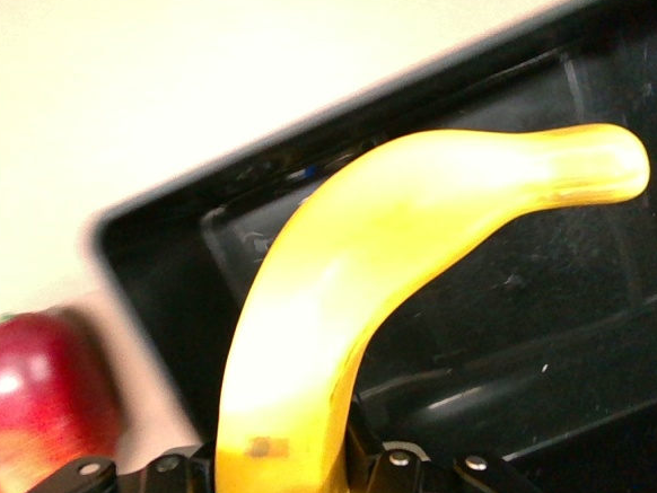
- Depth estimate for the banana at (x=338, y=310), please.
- Approximately 10.7 centimetres
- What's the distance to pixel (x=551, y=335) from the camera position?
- Approximately 25.8 centimetres
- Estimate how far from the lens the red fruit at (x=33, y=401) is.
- Approximately 20.8 centimetres
